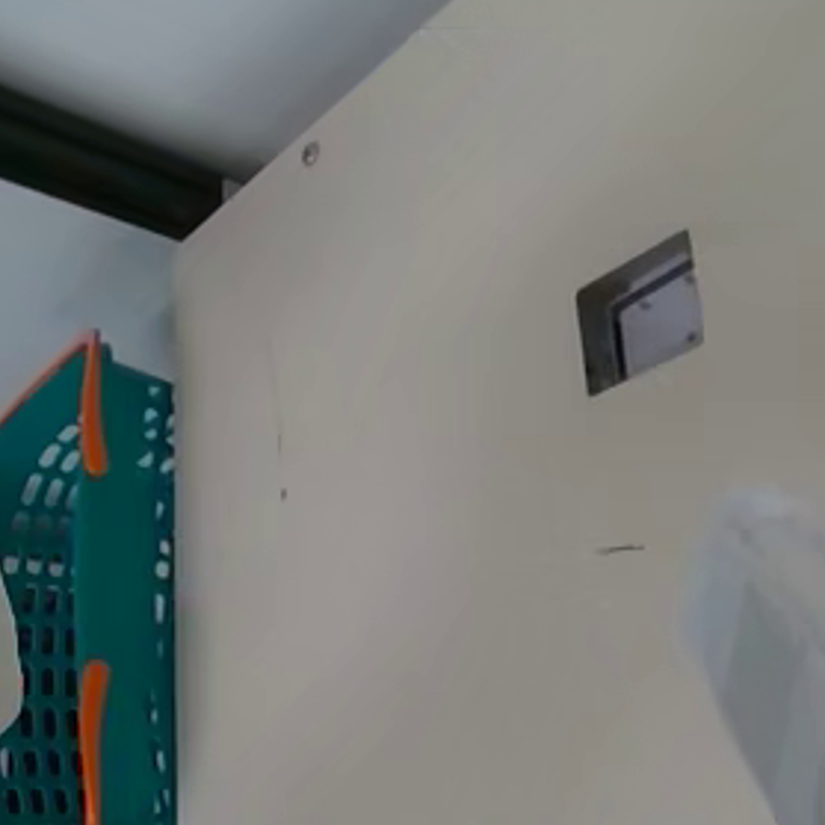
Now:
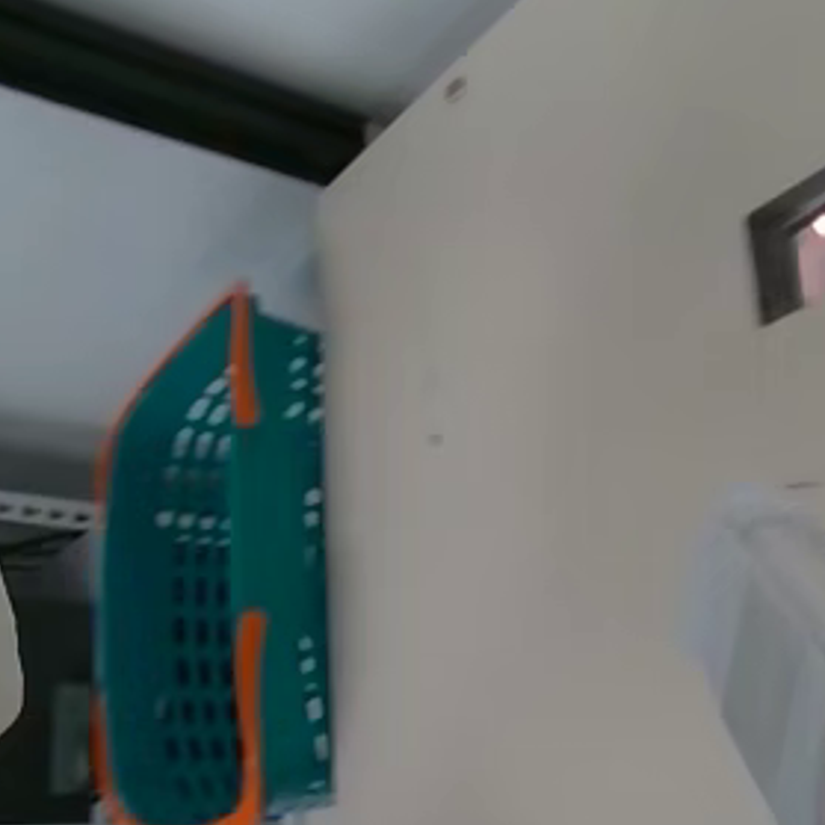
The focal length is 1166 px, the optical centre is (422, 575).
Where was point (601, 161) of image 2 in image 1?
[447, 231]
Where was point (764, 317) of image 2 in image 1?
[592, 387]
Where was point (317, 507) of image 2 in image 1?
[168, 557]
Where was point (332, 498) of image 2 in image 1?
[182, 549]
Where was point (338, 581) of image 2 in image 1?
[186, 632]
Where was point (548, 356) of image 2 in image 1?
[394, 416]
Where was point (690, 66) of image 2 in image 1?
[530, 147]
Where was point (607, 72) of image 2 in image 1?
[454, 147]
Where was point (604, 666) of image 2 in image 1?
[442, 720]
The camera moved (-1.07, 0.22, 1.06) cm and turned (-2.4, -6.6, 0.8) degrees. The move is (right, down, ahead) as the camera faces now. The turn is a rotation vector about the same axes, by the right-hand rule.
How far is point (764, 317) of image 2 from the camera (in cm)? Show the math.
Same point in image 1: (592, 387)
Lens distortion: small
With the camera's turn undone = (592, 387) rotated by (2.4, 6.6, -0.8) degrees = (731, 328)
Disparity in x = 731 - 764 = -33 px
Pixels from centre = 731 - 422 = 309 px
Depth = (focal length · move right - pixels from centre · move ahead) / disparity = (1166 · (-1.07) - 309 · 1.06) / (-33) = (-1247.62 - 327.54) / (-33) = -1575.16 / (-33) = 47.7 cm
